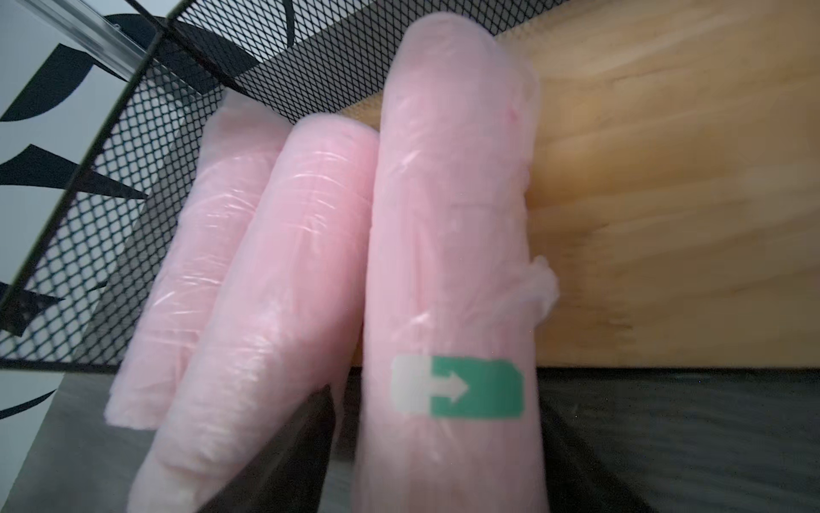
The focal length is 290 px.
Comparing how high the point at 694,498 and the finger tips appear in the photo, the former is lower.
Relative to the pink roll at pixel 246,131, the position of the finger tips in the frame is lower.
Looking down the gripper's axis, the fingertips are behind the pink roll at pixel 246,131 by 8.8 centimeters.
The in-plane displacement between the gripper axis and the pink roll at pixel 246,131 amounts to 8.5 centimeters left and 7.2 centimeters up.
